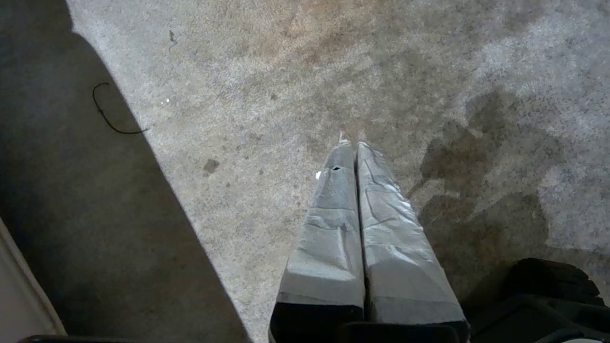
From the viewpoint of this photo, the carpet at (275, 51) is 0.51 metres away.
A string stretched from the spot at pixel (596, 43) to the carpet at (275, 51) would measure 0.46 metres.
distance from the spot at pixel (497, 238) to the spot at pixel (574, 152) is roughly 0.17 metres
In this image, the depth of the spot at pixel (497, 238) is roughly 0.54 metres.
